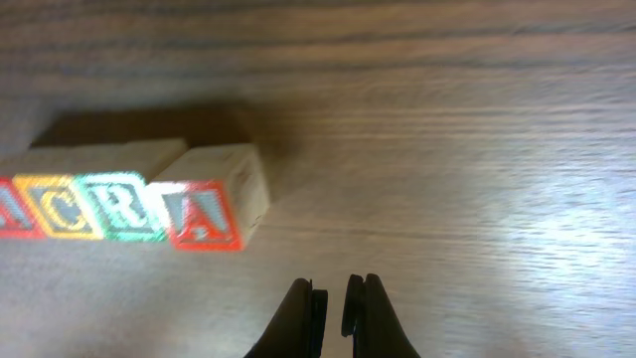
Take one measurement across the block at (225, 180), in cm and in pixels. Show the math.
Actual span ≈ 4.0 cm
Edge pixels: (187, 151), (265, 211)
Apparent span = √((265 − 187)² + (211 − 151)²) = 98 px
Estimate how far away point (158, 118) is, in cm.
13.3
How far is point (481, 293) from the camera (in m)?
0.145
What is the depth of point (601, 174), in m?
0.109
